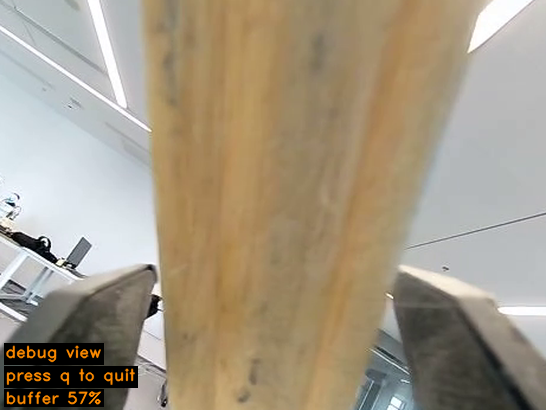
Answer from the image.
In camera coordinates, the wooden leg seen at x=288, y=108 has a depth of five centimetres.
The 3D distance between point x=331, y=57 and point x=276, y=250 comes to three centimetres.
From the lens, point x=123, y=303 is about eight centimetres away.
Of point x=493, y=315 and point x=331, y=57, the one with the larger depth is point x=493, y=315.
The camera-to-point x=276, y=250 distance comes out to six centimetres.
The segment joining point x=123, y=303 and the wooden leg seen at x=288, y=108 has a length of six centimetres.
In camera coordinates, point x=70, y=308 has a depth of seven centimetres.
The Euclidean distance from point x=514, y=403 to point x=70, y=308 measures eight centimetres.
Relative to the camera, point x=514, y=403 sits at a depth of five centimetres.
